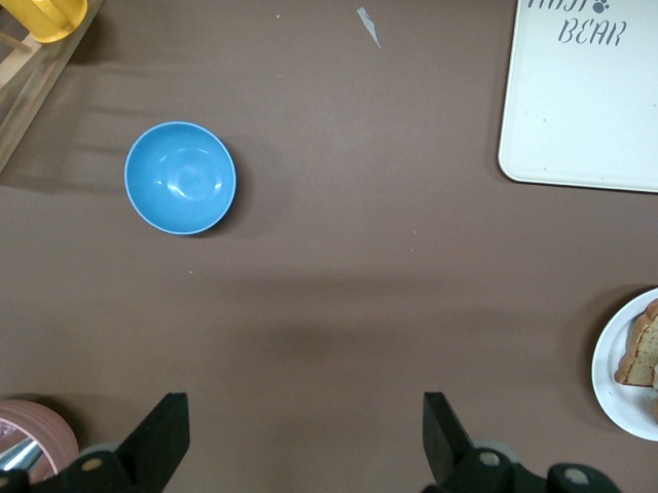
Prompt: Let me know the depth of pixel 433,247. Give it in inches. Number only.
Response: 21.3

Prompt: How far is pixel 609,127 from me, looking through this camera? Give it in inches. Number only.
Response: 20.4

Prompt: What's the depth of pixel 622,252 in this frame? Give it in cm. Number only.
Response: 53.9

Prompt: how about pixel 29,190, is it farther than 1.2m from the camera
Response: no

